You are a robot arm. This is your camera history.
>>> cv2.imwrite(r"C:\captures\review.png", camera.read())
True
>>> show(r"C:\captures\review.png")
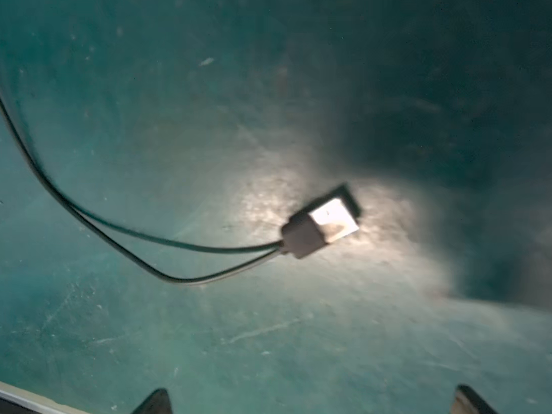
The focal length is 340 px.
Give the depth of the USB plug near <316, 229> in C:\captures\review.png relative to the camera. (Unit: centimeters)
~11.8 centimeters
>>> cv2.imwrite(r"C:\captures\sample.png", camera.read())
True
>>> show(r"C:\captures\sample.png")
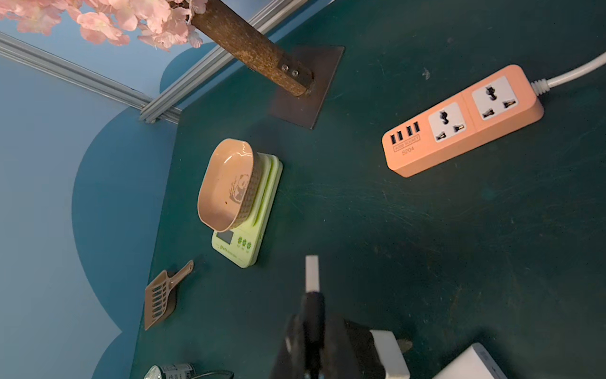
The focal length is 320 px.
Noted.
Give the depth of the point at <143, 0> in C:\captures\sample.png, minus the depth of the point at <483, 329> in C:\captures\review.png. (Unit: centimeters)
21.6 centimeters
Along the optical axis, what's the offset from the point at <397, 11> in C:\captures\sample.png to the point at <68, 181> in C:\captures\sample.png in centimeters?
~32.9 centimeters
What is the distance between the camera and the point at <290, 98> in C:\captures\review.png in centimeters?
~10.9 centimeters
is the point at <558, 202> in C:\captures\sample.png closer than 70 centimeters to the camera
Yes
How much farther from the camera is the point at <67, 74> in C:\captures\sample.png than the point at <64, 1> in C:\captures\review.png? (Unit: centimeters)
65.6 centimeters
